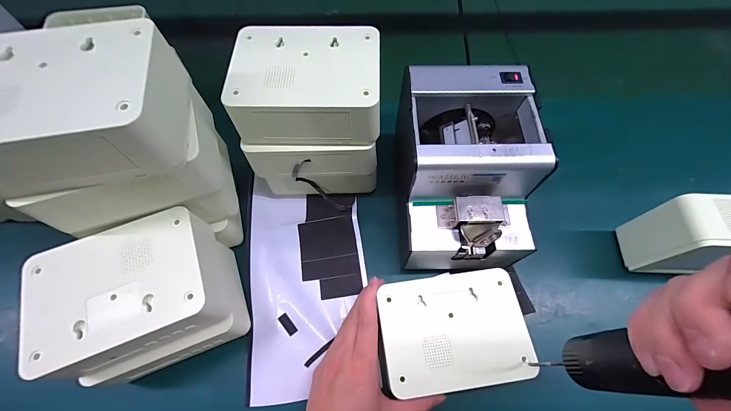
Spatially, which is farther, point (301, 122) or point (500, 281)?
point (500, 281)

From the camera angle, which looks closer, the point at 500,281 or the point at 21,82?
the point at 21,82

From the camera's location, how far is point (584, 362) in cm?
20.0

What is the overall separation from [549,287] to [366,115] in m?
0.298

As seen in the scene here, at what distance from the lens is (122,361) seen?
0.279 m

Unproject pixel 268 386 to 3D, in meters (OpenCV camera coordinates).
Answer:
(-0.099, 0.186, 0.324)

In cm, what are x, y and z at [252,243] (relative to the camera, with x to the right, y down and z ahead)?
(-13.4, 4.5, 37.5)

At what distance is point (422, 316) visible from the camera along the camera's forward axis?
1.016 feet

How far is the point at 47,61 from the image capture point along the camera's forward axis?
21.3cm

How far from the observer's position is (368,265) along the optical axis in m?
0.382

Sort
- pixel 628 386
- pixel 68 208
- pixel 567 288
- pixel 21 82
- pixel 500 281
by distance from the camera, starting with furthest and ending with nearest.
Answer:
pixel 567 288 → pixel 500 281 → pixel 68 208 → pixel 21 82 → pixel 628 386

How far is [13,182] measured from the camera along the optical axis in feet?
0.734

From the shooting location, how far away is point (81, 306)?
0.828ft

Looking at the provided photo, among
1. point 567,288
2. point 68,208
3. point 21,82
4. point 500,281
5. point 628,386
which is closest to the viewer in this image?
point 628,386

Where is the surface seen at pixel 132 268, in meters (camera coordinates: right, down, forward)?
(-0.196, 0.053, 0.264)

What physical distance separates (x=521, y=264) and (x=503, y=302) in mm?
88

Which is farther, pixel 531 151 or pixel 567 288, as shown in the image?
pixel 567 288

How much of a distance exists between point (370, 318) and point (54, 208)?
281 millimetres

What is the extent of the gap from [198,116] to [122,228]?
0.122m

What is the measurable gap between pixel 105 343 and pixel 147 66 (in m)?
0.211

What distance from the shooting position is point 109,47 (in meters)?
0.219

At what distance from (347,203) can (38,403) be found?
438 mm

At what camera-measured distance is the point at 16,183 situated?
0.226 metres
